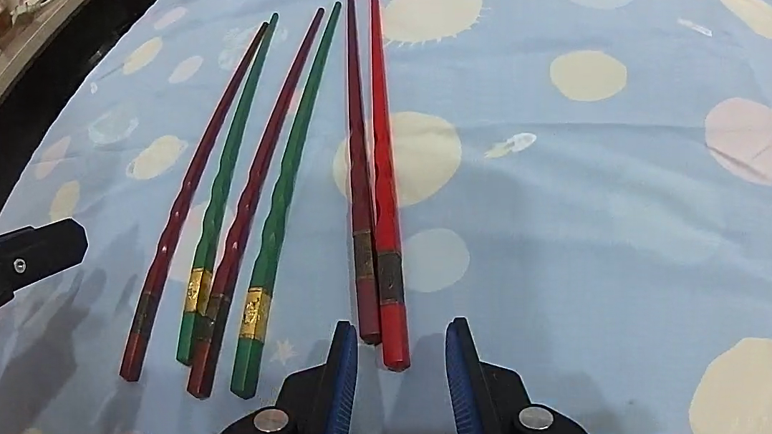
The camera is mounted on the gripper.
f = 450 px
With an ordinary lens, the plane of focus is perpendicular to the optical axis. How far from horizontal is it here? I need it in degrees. 37
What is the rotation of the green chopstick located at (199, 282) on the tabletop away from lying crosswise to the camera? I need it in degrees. 75
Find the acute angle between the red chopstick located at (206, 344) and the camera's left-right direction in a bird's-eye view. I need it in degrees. 72
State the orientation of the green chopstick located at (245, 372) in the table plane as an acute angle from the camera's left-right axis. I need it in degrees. 79
